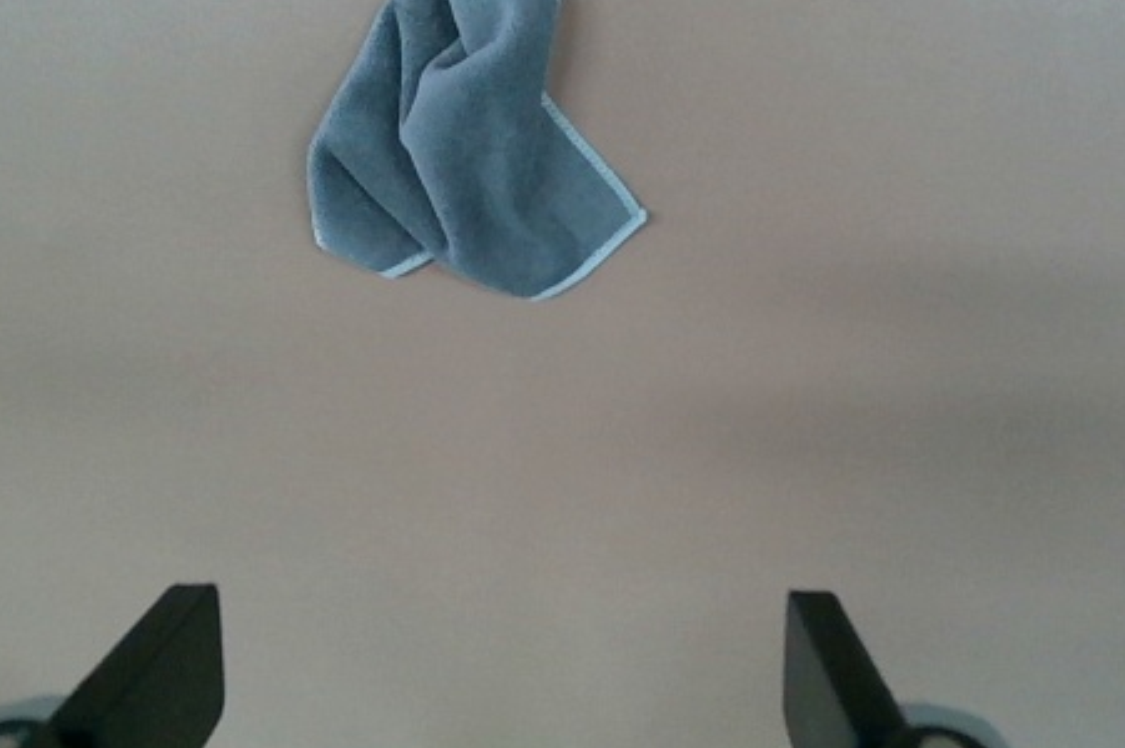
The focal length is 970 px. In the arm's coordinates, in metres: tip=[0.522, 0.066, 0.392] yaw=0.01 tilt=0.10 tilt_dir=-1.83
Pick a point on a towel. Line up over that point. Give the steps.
Towel: pixel (447, 158)
Where the gripper would land: (570, 218)
Error right in the picture ~ -0.063 m
Error up in the picture ~ 0.040 m
Picture right, in the arm's axes = (cos(yaw), sin(yaw)) = (cos(0.01), sin(0.01)) = (1.000, 0.010)
Picture up, in the arm's axes = (-sin(yaw), cos(yaw)) = (-0.010, 1.000)
Move = error right * picture right + error up * picture up = -0.063 * (1.000, 0.010) + 0.040 * (-0.010, 1.000) = (-0.063, 0.039) m
Goal = tip + move = (0.522, 0.066) + (-0.063, 0.039) = (0.459, 0.105) m
Distance to move = sqrt((-0.063)**2 + 0.039**2) = 0.074 m
Already lined up (within 0.02 m)? 0.074 >= 0.02, so no
